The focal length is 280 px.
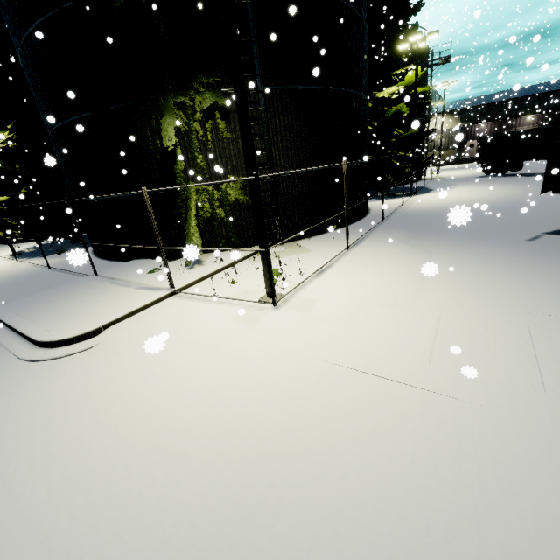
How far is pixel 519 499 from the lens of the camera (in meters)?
2.73

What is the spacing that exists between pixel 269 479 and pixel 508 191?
76.5 ft

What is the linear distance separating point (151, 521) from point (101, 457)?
1.32m

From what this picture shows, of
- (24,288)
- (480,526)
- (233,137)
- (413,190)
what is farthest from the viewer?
(413,190)

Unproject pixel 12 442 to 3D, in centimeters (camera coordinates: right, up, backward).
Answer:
(-399, -242, -418)

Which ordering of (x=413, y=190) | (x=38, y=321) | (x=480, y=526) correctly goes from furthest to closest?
(x=413, y=190) → (x=38, y=321) → (x=480, y=526)

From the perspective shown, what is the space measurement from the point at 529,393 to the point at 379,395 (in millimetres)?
1996

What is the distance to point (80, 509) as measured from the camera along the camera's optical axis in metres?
3.16

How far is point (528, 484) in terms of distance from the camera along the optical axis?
112 inches

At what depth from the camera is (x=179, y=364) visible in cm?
545

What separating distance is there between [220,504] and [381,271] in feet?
22.6

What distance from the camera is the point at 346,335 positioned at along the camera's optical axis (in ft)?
18.6

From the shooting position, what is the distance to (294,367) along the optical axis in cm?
492

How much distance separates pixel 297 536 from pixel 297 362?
8.43ft

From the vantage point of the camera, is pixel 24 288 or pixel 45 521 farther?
pixel 24 288

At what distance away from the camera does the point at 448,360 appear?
4.63 metres

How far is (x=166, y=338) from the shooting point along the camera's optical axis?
510 centimetres

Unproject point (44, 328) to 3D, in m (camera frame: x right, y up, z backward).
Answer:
(-6.03, -1.24, -7.16)

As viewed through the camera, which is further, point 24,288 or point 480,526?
point 24,288

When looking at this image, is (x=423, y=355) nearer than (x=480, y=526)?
No

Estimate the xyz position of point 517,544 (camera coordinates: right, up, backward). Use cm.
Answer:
(207, -230, -244)

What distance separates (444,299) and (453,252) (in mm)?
3689

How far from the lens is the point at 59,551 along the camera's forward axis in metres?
2.80
